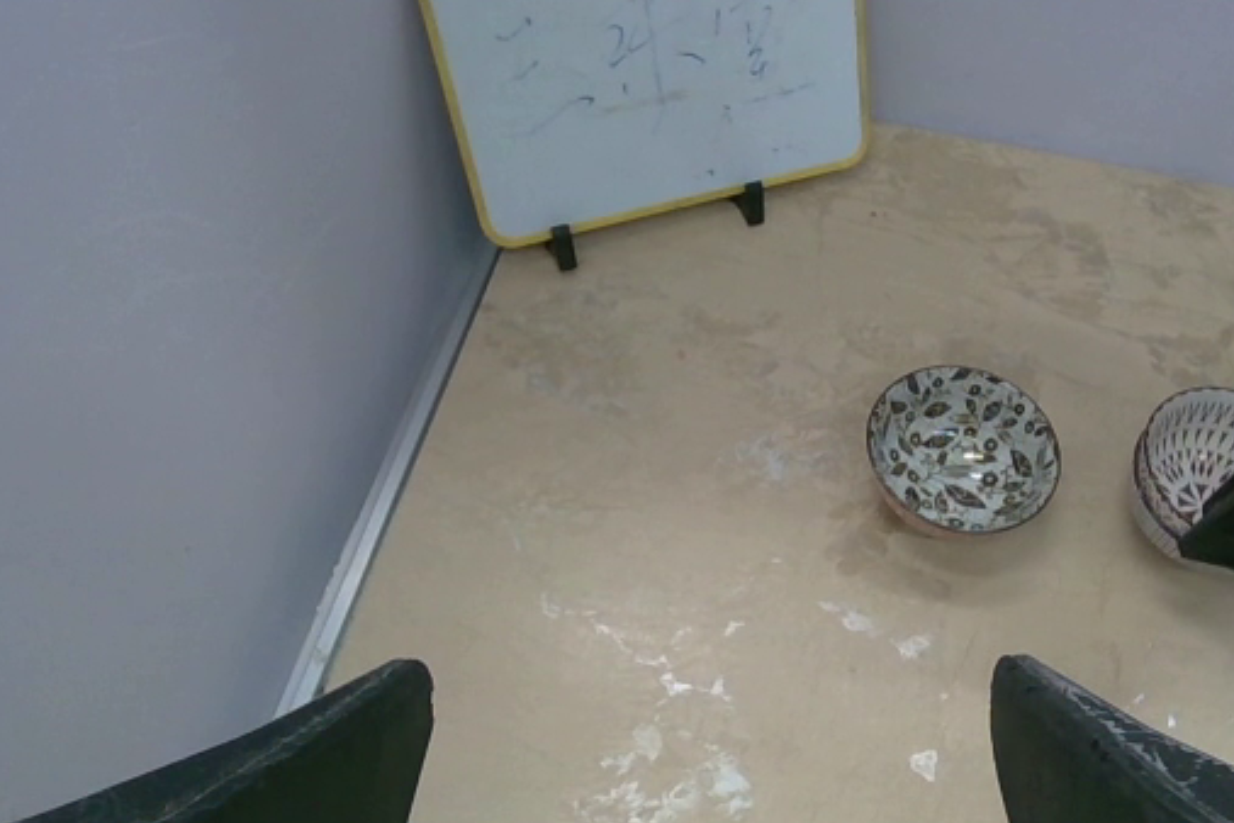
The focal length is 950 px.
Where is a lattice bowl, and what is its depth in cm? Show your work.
Pixel: (1191, 449)
Endpoints: (1139, 527), (1231, 389)
Apparent size = sqrt((1231 - 1139)^2 + (527 - 389)^2) = 166 px
Real size ≈ 10.3 cm
Depth = focal length * real size / apparent size = 950 * 10.3 / 166 = 58.9 cm
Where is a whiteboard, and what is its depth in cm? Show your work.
Pixel: (634, 69)
Endpoints: (444, 86), (862, 64)
Apparent size = sqrt((862 - 444)^2 + (86 - 64)^2) = 419 px
Real size ≈ 29.6 cm
Depth = focal length * real size / apparent size = 950 * 29.6 / 419 = 67.1 cm
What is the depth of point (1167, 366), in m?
0.679
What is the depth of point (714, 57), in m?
0.650
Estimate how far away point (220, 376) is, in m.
0.452
